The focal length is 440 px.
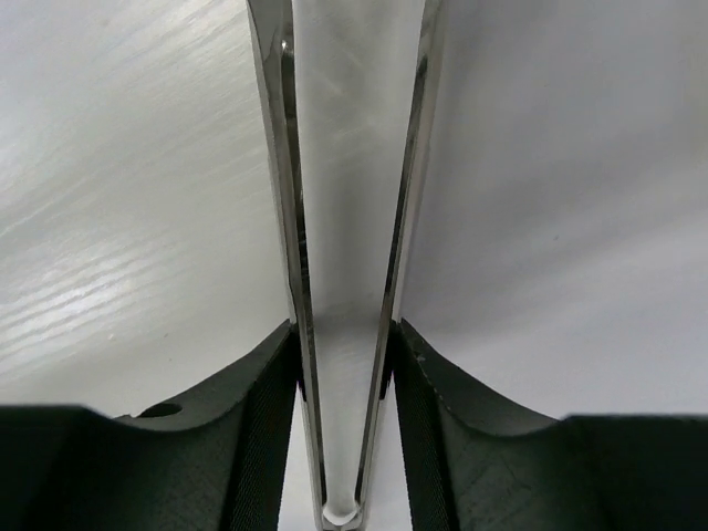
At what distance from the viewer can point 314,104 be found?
115 millimetres

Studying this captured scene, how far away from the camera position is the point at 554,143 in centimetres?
11.8

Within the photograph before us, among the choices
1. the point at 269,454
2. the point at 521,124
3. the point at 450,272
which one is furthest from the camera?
the point at 450,272

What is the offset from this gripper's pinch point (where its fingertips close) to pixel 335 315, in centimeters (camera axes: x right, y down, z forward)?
(-0.2, -0.4, -0.1)

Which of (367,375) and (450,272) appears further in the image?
(367,375)

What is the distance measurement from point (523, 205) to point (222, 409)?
0.326ft

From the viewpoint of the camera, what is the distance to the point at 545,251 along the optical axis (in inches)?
5.30

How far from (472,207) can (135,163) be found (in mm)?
99

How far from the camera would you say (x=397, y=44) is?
0.352 ft

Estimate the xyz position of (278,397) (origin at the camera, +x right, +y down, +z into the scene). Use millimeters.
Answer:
(-18, 31, 103)

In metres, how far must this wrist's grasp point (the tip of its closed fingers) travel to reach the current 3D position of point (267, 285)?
0.029

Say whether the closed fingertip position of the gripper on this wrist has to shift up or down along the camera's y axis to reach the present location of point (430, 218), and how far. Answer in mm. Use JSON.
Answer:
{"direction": "up", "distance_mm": 35}

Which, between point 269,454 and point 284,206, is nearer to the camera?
point 269,454

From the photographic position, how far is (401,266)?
0.138 metres

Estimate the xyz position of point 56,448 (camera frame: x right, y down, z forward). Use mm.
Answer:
(-22, 13, 32)

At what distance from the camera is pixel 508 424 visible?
0.222 ft

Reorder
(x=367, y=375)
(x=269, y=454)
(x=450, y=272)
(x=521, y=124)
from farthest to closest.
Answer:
(x=367, y=375)
(x=450, y=272)
(x=521, y=124)
(x=269, y=454)

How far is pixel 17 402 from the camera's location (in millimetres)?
174

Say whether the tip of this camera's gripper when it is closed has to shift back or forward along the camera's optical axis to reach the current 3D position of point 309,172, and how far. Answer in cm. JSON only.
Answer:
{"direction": "back", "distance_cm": 2.5}

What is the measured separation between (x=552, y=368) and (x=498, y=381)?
20 mm

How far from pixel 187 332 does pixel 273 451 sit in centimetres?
7.0

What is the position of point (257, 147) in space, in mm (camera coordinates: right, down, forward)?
(-27, -34, 121)

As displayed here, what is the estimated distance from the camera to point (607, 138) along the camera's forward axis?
0.117 m

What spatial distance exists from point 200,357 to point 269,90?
0.098m

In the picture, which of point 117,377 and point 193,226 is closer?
point 193,226

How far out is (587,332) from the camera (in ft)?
0.490
